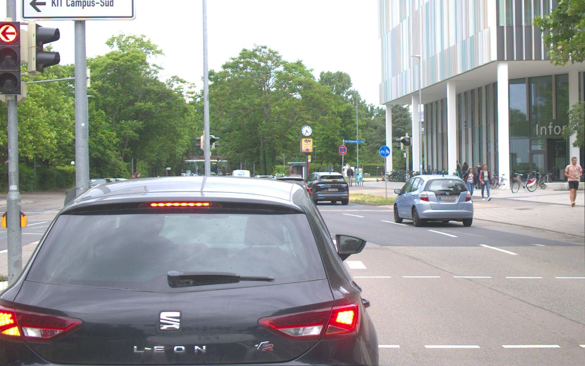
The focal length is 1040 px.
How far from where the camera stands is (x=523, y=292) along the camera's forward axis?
1295 centimetres

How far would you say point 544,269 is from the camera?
16.4 meters

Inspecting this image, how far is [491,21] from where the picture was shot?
68246 mm

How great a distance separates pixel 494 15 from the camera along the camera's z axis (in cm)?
6746

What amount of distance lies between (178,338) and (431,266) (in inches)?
520

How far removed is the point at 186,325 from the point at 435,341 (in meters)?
5.53

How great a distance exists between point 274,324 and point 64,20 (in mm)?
12736

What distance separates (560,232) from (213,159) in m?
18.4

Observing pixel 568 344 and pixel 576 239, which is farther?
pixel 576 239

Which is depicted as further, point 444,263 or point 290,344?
point 444,263

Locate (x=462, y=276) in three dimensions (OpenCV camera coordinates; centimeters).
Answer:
(248, 139, 1507)

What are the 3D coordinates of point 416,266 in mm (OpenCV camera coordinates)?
(2024, 1380, 16749)

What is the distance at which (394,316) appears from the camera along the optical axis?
10780 millimetres

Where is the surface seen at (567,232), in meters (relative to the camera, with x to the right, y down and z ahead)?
(7.08, 1.36, 26.72)

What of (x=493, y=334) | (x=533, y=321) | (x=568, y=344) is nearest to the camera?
(x=568, y=344)

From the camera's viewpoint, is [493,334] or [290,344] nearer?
[290,344]

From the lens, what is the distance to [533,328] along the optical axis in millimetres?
9980

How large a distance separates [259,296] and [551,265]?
44.4 feet

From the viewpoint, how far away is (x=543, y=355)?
8.58 metres

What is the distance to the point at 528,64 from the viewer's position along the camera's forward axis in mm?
69263

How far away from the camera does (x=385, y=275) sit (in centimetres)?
1517

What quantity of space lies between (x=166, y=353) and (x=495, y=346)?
543 cm

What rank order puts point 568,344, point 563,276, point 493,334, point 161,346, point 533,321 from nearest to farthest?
point 161,346
point 568,344
point 493,334
point 533,321
point 563,276
